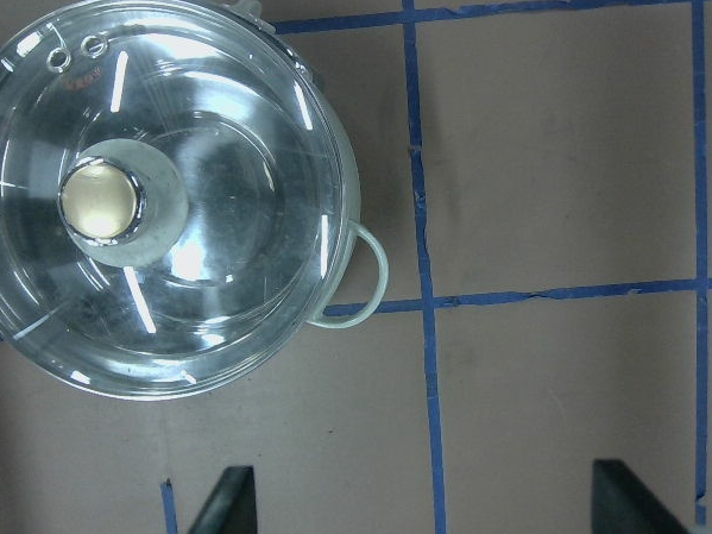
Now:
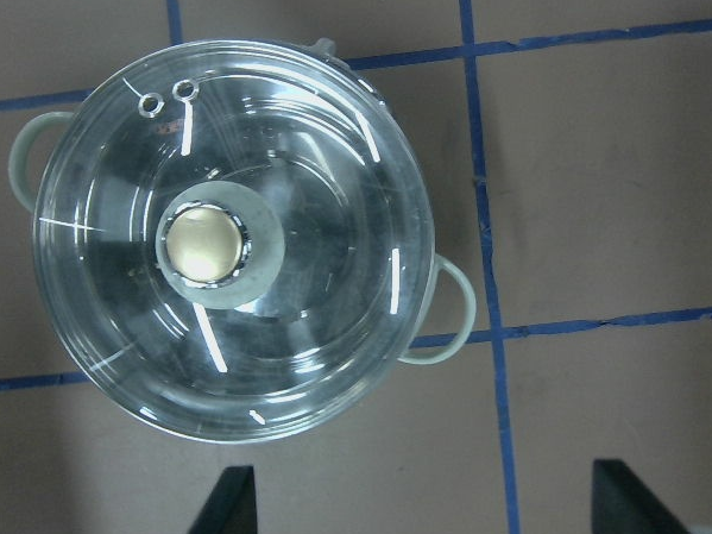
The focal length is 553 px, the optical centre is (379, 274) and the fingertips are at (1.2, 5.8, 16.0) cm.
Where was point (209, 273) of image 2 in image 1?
[105, 230]
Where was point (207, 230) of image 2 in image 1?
[103, 187]
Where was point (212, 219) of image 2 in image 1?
[107, 176]
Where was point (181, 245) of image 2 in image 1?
[76, 201]
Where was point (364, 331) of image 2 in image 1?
[284, 295]
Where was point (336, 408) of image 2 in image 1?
[246, 367]
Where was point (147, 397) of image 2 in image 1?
[74, 361]
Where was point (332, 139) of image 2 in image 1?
[253, 102]
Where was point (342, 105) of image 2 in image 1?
[259, 67]
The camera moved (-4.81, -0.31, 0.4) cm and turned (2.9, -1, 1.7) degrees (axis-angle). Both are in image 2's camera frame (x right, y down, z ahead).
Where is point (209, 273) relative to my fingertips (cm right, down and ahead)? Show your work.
Same point in image 1: (105, 230)
Lens distortion: small
Corrected for the turn = (105, 230) rotated by (-2.9, 1, -1.7) degrees = (117, 266)
Disparity in x = 117 - 209 = -92 px
Pixels from centre = 117 - 379 = -262 px
Depth = (focal length * move right - pixels from centre * move ahead) / disparity = (553 * (-4.81) - (-262) * 0.4) / (-92) = (-2659.93 - (-104.8)) / (-92) = -2555.13 / (-92) = 27.8 cm
Right of the camera = (x - centre x) * depth / focal length = (209 - 379) * 27.8 / 553 = -8.5 cm
Down from the camera = (y - centre y) * depth / focal length = (273 - 274) * 27.8 / 553 = -0.1 cm
Offset = (right, down, depth) - fingertips = (-8.5, -0.1, 27.8) - (1.2, 5.8, 16.0) = (-9.7, -5.9, 11.8) cm
Would the fingertips close on that exact spot? no
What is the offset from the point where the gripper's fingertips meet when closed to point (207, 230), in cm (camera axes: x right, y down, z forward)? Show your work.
Same point in image 1: (103, 187)
Lens distortion: small
Corrected for the turn = (103, 187) rotated by (-2.9, 1, -1.7) degrees = (115, 224)
Disparity in x = 115 - 207 = -92 px
Pixels from centre = 115 - 379 = -264 px
Depth = (focal length * move right - pixels from centre * move ahead) / disparity = (553 * (-4.81) - (-264) * 0.4) / (-92) = (-2659.93 - (-105.6)) / (-92) = -2554.33 / (-92) = 27.8 cm
Right of the camera = (x - centre x) * depth / focal length = (207 - 379) * 27.8 / 553 = -8.6 cm
Down from the camera = (y - centre y) * depth / focal length = (230 - 274) * 27.8 / 553 = -2.2 cm
Offset = (right, down, depth) - fingertips = (-8.6, -2.2, 27.8) - (1.2, 5.8, 16.0) = (-9.8, -8.0, 11.8) cm
Would the fingertips close on that exact spot? no
